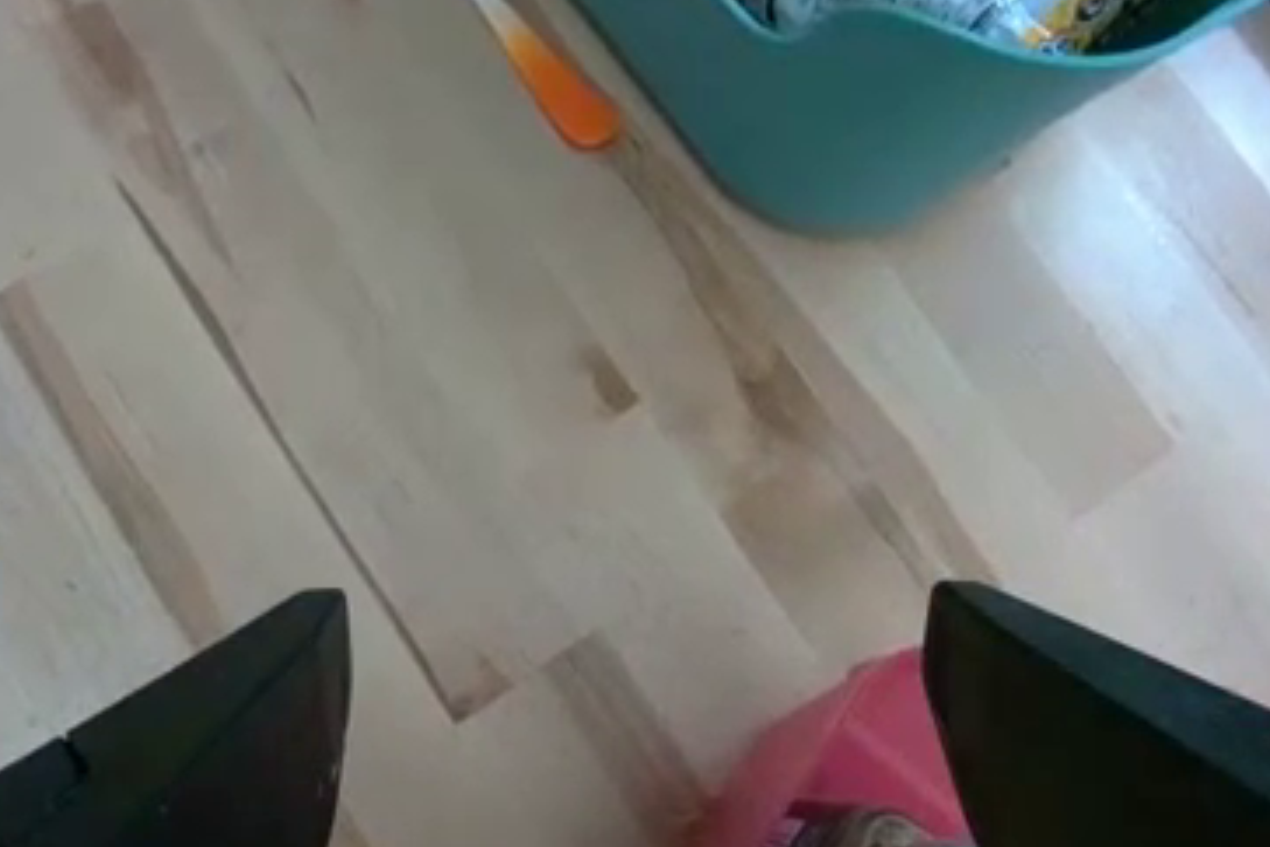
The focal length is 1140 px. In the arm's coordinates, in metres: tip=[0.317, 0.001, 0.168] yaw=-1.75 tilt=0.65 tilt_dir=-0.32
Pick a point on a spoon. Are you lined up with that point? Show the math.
Spoon: at (568, 96)
Going straight down, the gripper lands at: (525, 731)
Offset right in the picture ~ 0.010 m
Offset up in the picture ~ 0.178 m
Picture right, in the arm's axes = (cos(yaw), sin(yaw)) = (cos(-1.75), sin(-1.75)) = (-0.178, -0.984)
Picture up, in the arm's axes = (-sin(yaw), cos(yaw)) = (0.984, -0.178)
Move = offset right * picture right + offset up * picture up = 0.010 * (-0.178, -0.984) + 0.178 * (0.984, -0.178) = (0.173, -0.042) m
New position = tip + move = (0.317, 0.001) + (0.173, -0.042) = (0.490, -0.041) m
Distance to move = sqrt(0.173**2 + (-0.042)**2) = 0.178 m
Lined up (within 0.02 m)? 0.178 >= 0.02, so no
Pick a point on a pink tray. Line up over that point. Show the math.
Pink tray: at (855, 754)
Going straight down, the gripper lands at: (525, 731)
Offset right in the picture ~ 0.064 m
Offset up in the picture ~ -0.007 m
Picture right, in the arm's axes = (cos(yaw), sin(yaw)) = (cos(-1.75), sin(-1.75)) = (-0.178, -0.984)
Picture up, in the arm's axes = (-sin(yaw), cos(yaw)) = (0.984, -0.178)
Move = offset right * picture right + offset up * picture up = 0.064 * (-0.178, -0.984) + (-0.007) * (0.984, -0.178) = (-0.018, -0.062) m
New position = tip + move = (0.317, 0.001) + (-0.018, -0.062) = (0.299, -0.061) m
Distance to move = sqrt((-0.018)**2 + (-0.062)**2) = 0.065 m
Lined up before the move (within 0.02 m)? 0.065 >= 0.02, so no
